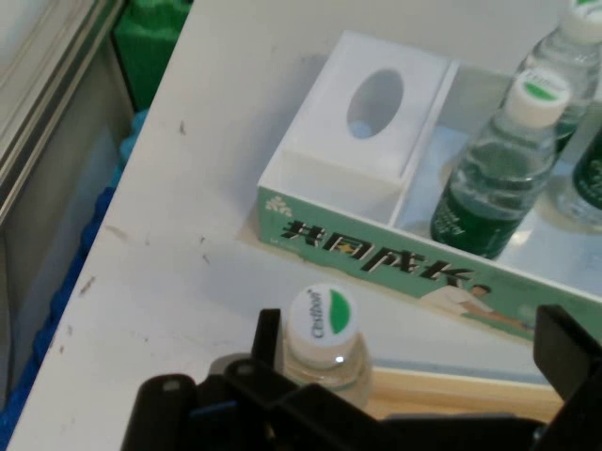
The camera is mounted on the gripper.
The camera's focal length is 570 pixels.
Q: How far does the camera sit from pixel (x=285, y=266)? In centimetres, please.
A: 48.1 cm
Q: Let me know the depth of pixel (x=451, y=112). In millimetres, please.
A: 547 mm
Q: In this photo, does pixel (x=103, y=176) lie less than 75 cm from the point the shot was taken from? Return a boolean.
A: false
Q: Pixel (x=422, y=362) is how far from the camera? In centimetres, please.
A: 43.6 cm
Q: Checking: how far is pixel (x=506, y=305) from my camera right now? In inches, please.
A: 16.6 in
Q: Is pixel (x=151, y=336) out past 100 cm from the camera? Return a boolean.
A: false
